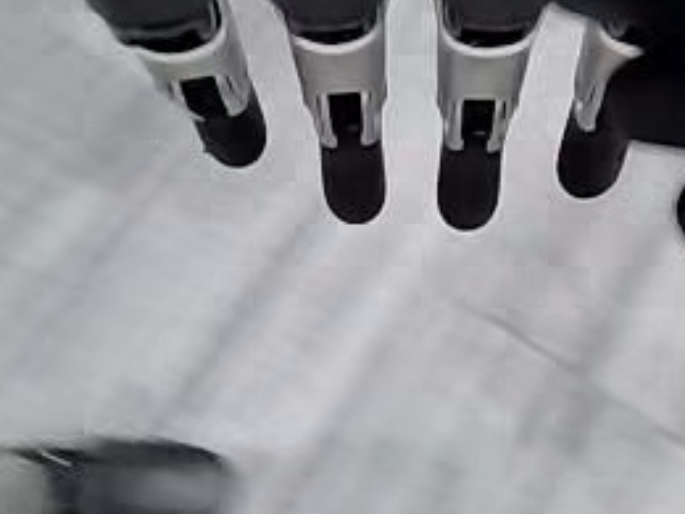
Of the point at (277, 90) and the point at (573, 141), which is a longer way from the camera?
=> The point at (277, 90).
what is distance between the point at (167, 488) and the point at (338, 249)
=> 7.3 inches.
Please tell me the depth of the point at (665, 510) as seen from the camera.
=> 21.2 inches.
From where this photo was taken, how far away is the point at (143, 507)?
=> 19.5 inches.
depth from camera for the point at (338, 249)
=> 22.1 inches.
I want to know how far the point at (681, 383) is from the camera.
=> 22.3 inches.
